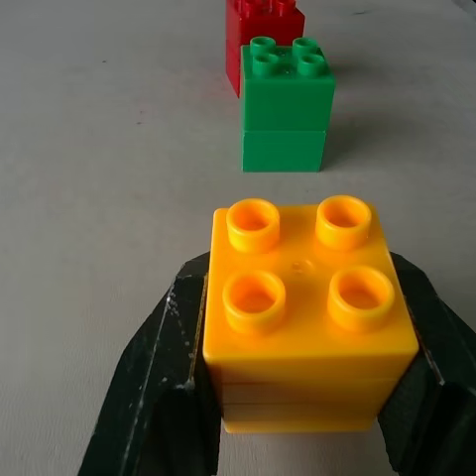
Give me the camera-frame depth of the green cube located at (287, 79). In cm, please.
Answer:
13.3 cm
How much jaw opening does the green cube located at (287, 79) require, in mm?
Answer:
32 mm
